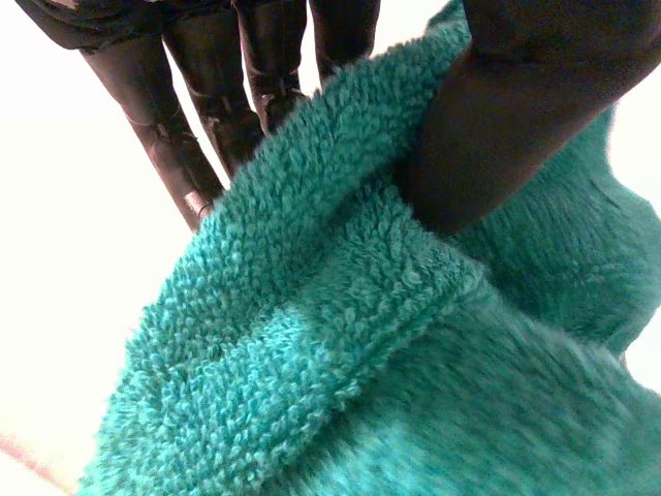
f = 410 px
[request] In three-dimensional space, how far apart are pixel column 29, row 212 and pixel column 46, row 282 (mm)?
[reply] 92 mm
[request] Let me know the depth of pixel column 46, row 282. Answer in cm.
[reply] 48.0 cm
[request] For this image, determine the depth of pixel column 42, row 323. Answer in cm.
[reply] 47.1 cm
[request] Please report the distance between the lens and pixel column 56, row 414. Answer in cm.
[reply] 45.5 cm
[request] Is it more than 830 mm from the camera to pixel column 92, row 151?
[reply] nope
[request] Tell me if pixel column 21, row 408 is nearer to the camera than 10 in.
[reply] nope
